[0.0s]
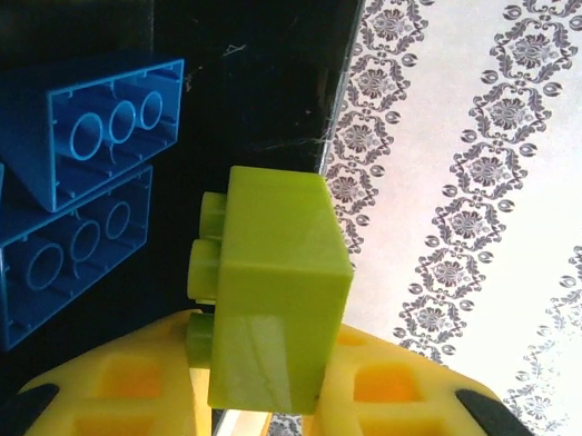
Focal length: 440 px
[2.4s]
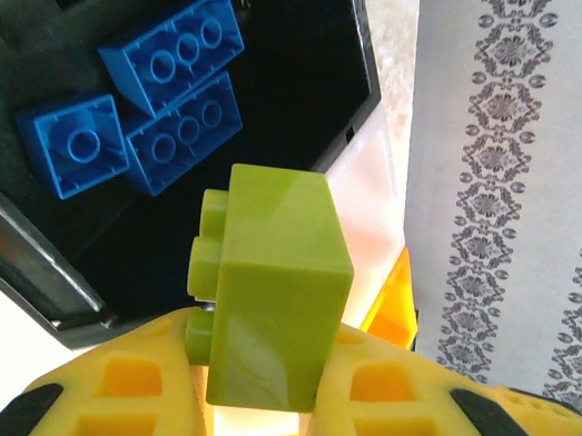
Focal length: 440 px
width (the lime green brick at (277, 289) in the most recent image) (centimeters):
2.6
